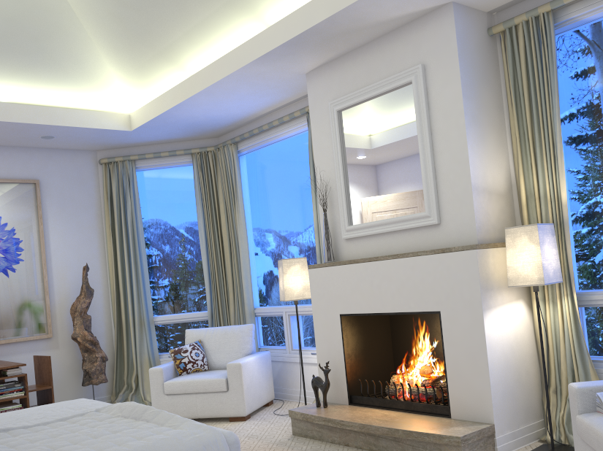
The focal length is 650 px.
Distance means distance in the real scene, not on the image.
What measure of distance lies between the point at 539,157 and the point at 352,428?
1.88 metres

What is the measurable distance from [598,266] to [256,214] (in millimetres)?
3312

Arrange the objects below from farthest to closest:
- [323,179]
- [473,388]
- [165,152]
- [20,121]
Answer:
[165,152] → [20,121] → [323,179] → [473,388]

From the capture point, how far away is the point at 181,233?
6451 millimetres

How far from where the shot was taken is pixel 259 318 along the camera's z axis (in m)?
5.96

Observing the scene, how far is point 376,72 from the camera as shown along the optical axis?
4135 millimetres

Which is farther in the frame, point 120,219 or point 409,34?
point 120,219

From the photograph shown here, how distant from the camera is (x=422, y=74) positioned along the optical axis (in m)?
3.80

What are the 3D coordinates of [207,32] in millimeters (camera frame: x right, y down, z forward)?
(-654, -1354, 4654)

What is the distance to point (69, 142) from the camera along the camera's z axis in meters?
6.09

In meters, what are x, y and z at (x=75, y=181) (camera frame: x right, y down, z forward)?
(-2.17, -0.42, 6.35)

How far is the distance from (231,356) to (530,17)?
341cm

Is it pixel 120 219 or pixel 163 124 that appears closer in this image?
pixel 163 124

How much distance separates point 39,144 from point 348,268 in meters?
3.42

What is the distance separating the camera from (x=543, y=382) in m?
3.59

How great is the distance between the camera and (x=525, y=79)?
3649 mm

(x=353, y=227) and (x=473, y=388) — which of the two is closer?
(x=473, y=388)

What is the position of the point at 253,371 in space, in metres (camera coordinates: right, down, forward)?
(-0.38, 1.16, 5.13)

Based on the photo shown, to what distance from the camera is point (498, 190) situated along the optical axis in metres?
3.71

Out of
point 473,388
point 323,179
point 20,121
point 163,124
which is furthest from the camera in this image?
point 163,124

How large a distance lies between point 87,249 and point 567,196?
4.50 metres

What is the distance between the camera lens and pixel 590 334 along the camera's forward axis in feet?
11.3

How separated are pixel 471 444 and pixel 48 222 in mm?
4495
